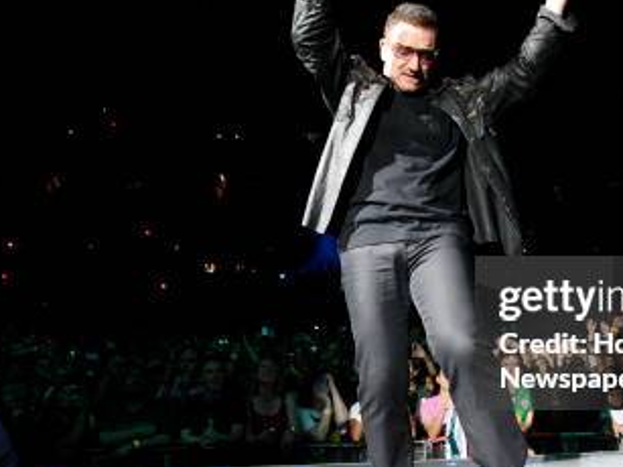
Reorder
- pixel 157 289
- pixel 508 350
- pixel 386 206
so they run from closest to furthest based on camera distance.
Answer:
pixel 386 206
pixel 508 350
pixel 157 289

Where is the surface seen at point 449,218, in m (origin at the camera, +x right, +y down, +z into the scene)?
(0.46, -0.05, 2.43)

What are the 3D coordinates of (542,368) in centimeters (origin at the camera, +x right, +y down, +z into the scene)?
(249, 144, 793)

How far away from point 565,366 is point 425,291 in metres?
6.07

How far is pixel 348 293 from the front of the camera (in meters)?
2.47

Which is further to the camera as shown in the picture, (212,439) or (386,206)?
(212,439)

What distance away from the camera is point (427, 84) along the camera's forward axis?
101 inches

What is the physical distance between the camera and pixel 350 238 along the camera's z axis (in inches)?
96.9

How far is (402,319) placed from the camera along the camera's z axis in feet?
7.94

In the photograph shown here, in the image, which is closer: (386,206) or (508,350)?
(386,206)

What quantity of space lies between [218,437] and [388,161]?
20.6 feet

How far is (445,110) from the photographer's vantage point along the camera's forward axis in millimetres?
2525

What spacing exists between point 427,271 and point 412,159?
38 cm

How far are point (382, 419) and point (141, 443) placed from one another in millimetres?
6508

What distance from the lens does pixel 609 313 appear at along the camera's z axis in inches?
319

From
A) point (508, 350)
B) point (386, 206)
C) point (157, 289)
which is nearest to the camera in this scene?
point (386, 206)

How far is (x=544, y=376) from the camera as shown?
7.74 m

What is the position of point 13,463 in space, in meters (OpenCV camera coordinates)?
(-2.27, 1.76, 6.01)

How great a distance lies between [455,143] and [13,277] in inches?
871

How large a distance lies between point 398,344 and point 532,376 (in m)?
5.91

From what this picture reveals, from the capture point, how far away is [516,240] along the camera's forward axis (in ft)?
8.08

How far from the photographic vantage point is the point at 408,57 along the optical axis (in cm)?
248
